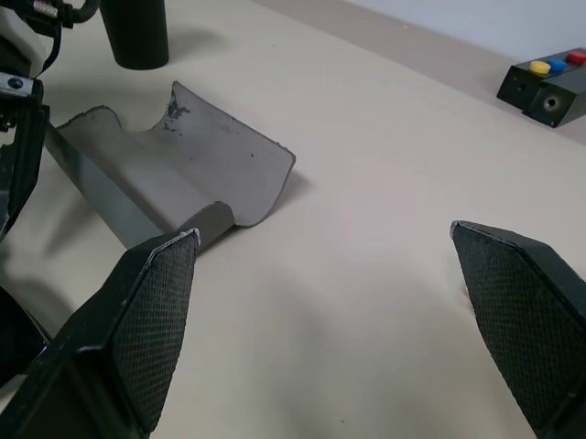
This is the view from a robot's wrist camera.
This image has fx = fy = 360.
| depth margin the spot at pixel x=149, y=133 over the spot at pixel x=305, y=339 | 124 millimetres. |
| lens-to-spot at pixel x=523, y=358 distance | 71 millimetres. |
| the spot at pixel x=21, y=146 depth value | 182 millimetres. |
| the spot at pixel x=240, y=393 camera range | 156 millimetres. |
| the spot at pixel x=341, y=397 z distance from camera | 159 millimetres. |
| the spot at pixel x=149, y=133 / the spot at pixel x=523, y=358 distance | 302 millimetres. |
